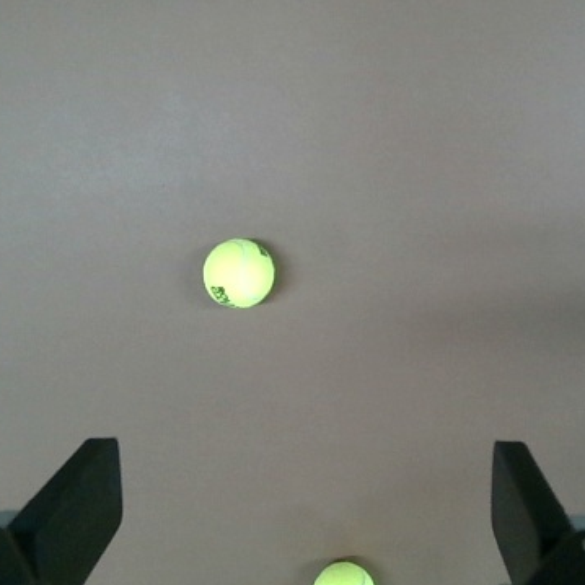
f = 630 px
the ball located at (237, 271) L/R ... left
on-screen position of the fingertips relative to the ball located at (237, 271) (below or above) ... below
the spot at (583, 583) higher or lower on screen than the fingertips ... lower
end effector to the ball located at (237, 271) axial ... 43.1 cm
